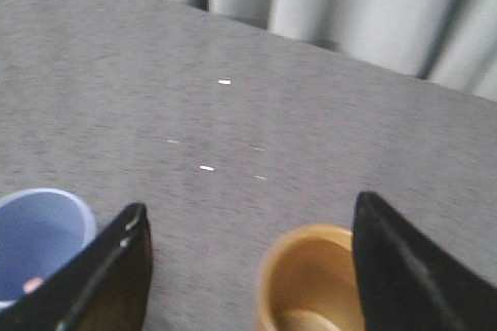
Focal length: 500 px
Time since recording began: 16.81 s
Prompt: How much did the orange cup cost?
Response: The photo doesn't show what the orange cup cost, so I can't tell.

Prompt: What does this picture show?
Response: A blue cup and an orange cup are on a speckled grey surface, with two dark gripper fingers at the bottom and a pale, blurry backdrop behind.

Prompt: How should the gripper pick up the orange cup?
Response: Grip it gently by the rim.

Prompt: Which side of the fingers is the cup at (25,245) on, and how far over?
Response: left by 16.3 cm

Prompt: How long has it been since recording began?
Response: It has been 16.81 s since recording began.

